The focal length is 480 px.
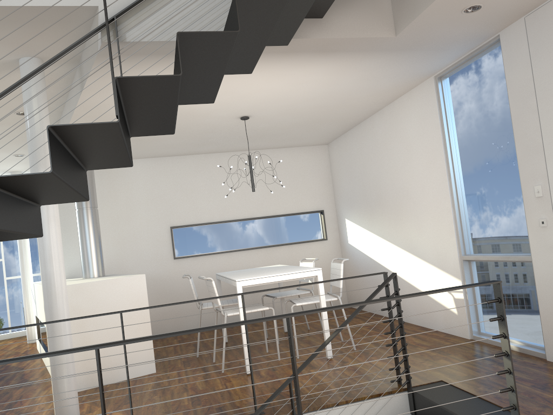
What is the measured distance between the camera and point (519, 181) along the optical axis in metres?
3.28

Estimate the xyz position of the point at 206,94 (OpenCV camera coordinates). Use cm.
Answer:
(-38, -68, 260)

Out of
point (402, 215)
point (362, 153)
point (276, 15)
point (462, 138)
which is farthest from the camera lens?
point (362, 153)

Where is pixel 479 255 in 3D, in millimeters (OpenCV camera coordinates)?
(1572, 277, 3710)

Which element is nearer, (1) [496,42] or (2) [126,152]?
(2) [126,152]

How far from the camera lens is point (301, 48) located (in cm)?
308

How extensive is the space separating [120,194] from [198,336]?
2264 mm

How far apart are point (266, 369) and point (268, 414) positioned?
974 millimetres

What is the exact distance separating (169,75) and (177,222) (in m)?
4.28

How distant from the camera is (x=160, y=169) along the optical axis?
5963 millimetres

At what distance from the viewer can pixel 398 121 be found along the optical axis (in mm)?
4630

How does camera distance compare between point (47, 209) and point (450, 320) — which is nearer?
point (47, 209)

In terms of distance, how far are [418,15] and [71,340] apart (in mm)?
2994

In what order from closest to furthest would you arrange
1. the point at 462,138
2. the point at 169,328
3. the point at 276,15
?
1. the point at 276,15
2. the point at 462,138
3. the point at 169,328

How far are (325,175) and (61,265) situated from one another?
4014 mm

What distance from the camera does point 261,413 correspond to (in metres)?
2.80

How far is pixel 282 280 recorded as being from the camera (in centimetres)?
377

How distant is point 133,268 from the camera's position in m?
5.80

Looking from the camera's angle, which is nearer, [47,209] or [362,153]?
[47,209]

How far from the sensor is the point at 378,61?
350 cm

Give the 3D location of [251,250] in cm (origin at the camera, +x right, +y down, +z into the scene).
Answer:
(-32, 39, 616)

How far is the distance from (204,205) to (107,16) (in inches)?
171

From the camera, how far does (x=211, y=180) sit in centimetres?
610
